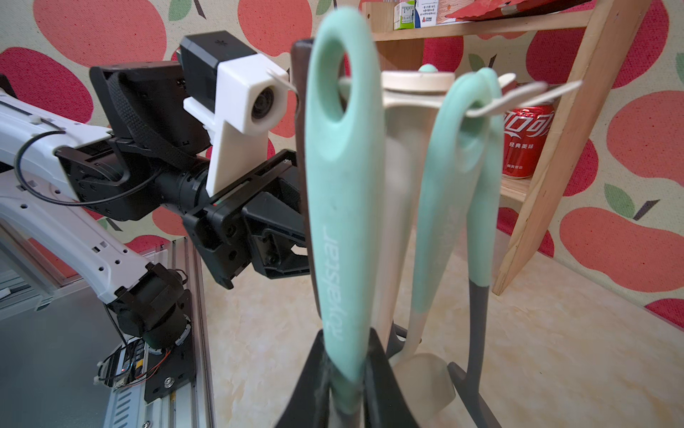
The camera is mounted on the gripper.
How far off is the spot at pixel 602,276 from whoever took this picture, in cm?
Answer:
The spot at pixel 602,276 appears at a camera distance of 49.9 cm.
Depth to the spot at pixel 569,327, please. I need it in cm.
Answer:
The spot at pixel 569,327 appears at a camera distance of 41.9 cm.
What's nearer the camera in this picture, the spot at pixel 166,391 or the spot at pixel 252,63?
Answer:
For the spot at pixel 166,391 versus the spot at pixel 252,63, closer to the camera is the spot at pixel 252,63.
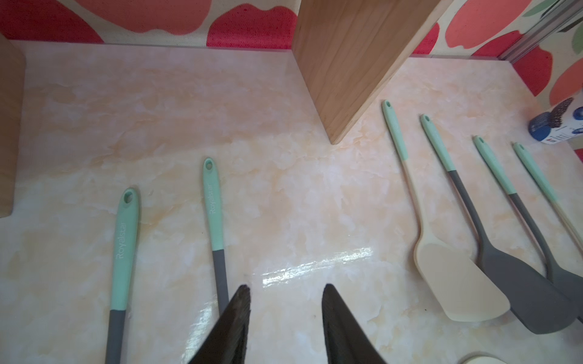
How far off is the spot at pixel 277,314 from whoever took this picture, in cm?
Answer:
The spot at pixel 277,314 appears at a camera distance of 22.0 cm.
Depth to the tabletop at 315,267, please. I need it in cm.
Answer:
The tabletop at 315,267 appears at a camera distance of 24.6 cm.
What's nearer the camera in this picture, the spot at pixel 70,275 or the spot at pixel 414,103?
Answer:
For the spot at pixel 70,275 versus the spot at pixel 414,103, closer to the camera is the spot at pixel 70,275.
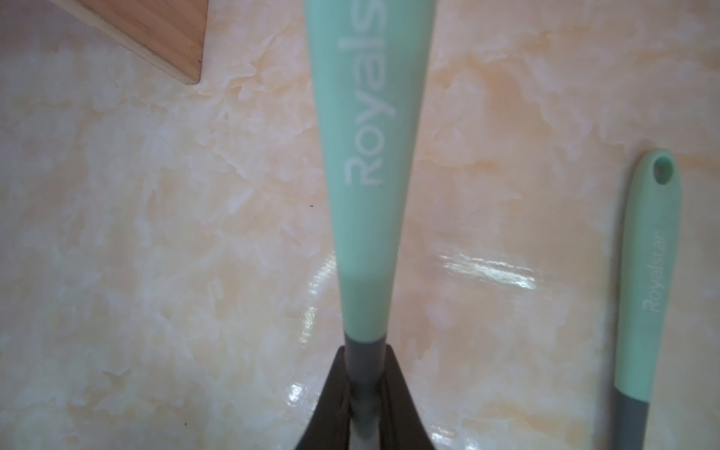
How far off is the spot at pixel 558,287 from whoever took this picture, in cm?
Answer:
The spot at pixel 558,287 appears at a camera distance of 13.8 cm.
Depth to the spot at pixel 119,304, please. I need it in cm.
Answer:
The spot at pixel 119,304 appears at a camera distance of 19.7 cm.
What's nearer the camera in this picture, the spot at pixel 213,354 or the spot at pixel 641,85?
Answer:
For the spot at pixel 213,354 versus the spot at pixel 641,85, closer to the camera is the spot at pixel 641,85.
